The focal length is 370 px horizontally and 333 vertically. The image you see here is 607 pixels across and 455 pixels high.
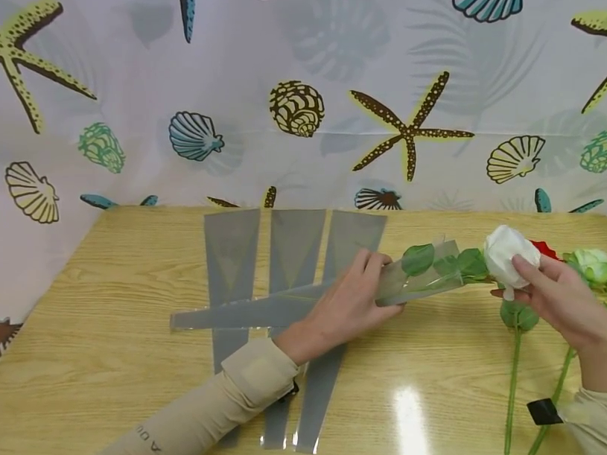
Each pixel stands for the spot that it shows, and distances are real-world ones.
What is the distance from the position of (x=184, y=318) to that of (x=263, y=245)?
18.9 cm

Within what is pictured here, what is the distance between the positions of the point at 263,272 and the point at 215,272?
8.3cm

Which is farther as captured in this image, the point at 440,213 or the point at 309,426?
the point at 440,213

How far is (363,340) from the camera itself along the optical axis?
20.80 inches

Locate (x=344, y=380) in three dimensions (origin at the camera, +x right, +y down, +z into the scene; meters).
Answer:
(0.055, 0.229, 0.495)

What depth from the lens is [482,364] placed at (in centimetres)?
48.7

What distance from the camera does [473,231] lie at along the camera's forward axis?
65.1 centimetres

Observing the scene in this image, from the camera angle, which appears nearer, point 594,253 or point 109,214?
point 594,253

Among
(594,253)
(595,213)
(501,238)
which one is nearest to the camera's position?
(501,238)

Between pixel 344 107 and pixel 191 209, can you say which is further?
pixel 191 209

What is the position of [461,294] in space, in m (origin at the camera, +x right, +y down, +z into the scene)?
(0.254, 0.120, 0.572)

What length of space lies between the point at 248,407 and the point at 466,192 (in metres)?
0.526

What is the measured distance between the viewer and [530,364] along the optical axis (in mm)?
477

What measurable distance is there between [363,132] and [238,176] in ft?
0.812

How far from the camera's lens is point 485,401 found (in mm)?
450

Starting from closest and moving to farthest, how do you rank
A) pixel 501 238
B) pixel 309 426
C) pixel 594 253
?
1. pixel 501 238
2. pixel 309 426
3. pixel 594 253

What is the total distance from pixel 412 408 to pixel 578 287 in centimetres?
25.8

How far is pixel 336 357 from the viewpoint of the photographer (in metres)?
0.517

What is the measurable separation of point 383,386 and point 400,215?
1.166 feet

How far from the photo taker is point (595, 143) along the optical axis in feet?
1.800

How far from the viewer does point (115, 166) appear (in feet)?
2.291

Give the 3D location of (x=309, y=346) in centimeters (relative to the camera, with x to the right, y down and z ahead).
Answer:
(0.7, 15.2, 43.2)

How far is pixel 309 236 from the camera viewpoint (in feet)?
2.281
